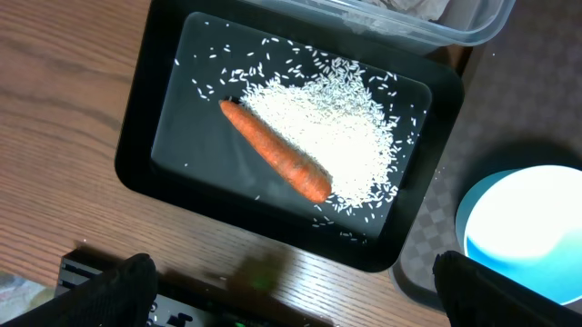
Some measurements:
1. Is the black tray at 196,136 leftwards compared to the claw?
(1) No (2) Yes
2
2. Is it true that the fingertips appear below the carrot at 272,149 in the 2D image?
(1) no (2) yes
2
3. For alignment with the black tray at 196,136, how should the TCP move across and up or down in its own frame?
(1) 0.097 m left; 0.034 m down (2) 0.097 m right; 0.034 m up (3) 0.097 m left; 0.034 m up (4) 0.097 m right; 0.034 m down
1
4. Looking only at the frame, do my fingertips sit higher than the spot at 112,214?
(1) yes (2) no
2
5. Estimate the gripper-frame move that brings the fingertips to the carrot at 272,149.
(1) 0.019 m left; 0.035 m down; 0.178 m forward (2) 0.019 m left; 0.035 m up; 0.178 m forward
1
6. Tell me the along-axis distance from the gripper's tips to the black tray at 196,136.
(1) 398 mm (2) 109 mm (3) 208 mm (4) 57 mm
3
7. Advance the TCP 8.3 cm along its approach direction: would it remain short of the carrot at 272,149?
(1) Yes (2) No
1
